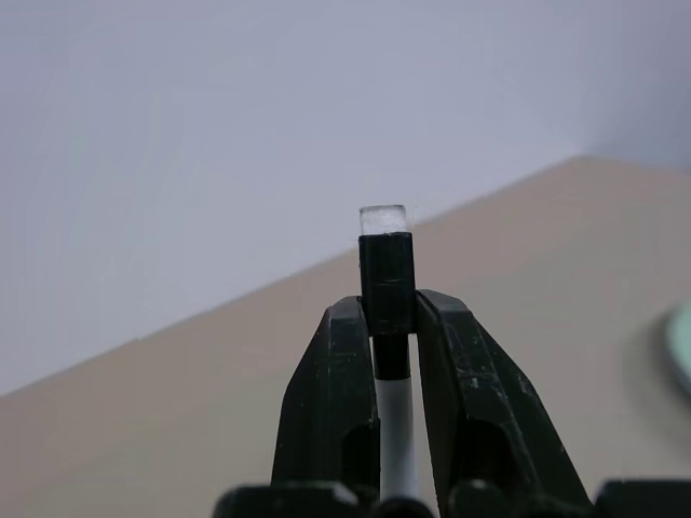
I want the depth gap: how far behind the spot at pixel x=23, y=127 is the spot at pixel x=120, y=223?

Around 2.7 inches.

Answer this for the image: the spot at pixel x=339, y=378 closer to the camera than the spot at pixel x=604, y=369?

Yes.

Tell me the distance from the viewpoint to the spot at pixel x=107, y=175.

Around 18.2 inches.

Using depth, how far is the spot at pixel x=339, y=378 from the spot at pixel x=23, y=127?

Around 19.6 inches.

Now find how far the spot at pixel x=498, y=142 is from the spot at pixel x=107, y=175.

Around 21.5 inches.

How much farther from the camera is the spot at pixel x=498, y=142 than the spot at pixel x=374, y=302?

Around 22.1 inches.

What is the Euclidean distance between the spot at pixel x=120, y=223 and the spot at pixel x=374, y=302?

Around 18.6 inches.

